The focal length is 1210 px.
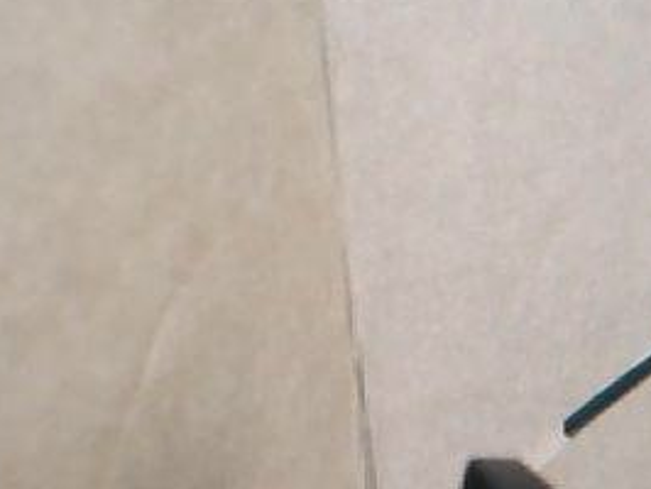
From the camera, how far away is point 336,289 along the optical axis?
0.565 ft

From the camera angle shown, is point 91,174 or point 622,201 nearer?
point 91,174

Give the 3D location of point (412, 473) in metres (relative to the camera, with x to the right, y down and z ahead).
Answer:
(0.014, 0.036, 0.195)

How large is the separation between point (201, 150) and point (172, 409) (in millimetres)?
27

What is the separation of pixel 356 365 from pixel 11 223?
0.095m

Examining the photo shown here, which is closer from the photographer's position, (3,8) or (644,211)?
(3,8)

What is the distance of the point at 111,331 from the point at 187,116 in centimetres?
2.6

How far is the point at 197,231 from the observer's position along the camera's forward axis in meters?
0.125

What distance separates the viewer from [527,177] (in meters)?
0.214

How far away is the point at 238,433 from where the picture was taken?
0.454 feet

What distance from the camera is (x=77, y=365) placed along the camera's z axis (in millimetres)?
103

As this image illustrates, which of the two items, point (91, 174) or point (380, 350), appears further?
point (380, 350)

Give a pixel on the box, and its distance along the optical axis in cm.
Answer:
(113, 196), 10.7 cm

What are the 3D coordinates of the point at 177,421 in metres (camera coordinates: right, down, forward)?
(-0.015, 0.018, 0.122)

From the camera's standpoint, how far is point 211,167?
0.419ft

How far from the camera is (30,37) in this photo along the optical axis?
9.4 centimetres

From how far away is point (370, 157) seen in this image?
17.9 cm

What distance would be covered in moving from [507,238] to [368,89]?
0.154 ft
